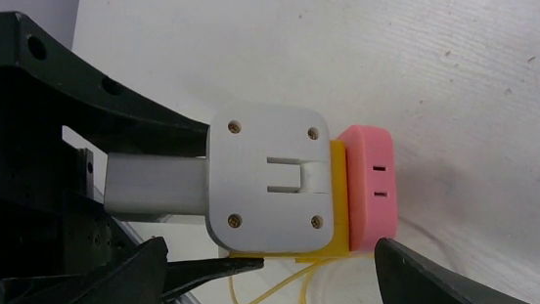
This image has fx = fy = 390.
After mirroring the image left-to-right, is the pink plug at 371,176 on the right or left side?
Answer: Left
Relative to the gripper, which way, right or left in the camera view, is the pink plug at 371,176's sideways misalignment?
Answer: Right
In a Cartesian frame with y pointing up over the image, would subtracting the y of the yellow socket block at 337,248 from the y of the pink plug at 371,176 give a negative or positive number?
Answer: Positive
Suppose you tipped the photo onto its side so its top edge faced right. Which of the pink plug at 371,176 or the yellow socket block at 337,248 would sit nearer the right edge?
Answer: The pink plug
